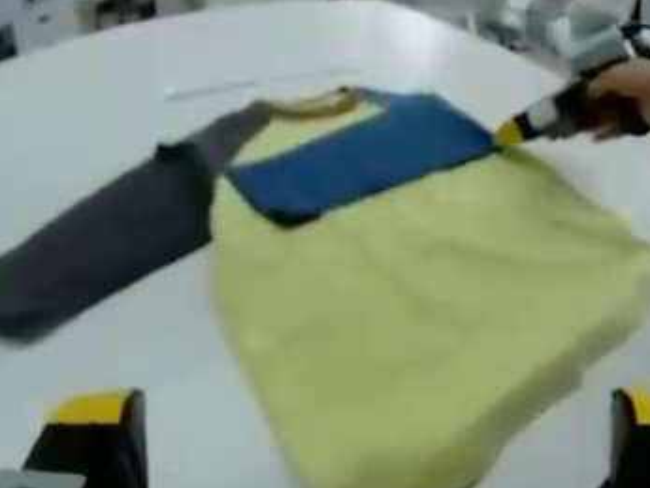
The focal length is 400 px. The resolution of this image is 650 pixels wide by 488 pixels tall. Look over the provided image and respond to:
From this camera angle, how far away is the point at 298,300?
24.6 cm

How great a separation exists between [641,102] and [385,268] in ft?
0.89

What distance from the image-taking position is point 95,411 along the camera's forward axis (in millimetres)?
89

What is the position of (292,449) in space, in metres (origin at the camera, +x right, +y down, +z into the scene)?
(-0.018, 0.101, 0.180)

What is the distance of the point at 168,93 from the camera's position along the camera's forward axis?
484 mm

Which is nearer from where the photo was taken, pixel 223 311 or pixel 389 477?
pixel 389 477

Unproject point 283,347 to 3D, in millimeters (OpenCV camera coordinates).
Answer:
(-24, 59, 223)

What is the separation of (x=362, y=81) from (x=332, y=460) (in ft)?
1.61

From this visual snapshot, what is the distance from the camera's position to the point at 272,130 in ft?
1.33

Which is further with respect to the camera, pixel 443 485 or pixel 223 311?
pixel 223 311

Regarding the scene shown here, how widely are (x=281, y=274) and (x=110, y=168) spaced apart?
228mm

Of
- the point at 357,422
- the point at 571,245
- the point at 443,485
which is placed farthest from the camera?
the point at 571,245

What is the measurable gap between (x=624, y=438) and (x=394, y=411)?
0.13m

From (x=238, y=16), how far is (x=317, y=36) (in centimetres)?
28.7

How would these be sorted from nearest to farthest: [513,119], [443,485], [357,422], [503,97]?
[443,485] < [357,422] < [513,119] < [503,97]

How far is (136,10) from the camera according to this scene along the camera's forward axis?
3733 millimetres

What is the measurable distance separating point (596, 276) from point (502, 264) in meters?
0.09

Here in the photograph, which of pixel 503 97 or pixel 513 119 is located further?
pixel 503 97

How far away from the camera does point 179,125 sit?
0.42 m

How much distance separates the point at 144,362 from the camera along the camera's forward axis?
8.29 inches

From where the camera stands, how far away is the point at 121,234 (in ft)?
0.93

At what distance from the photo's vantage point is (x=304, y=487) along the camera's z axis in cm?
16.6

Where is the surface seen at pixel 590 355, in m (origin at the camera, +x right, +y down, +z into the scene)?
(0.172, 0.076, 0.214)
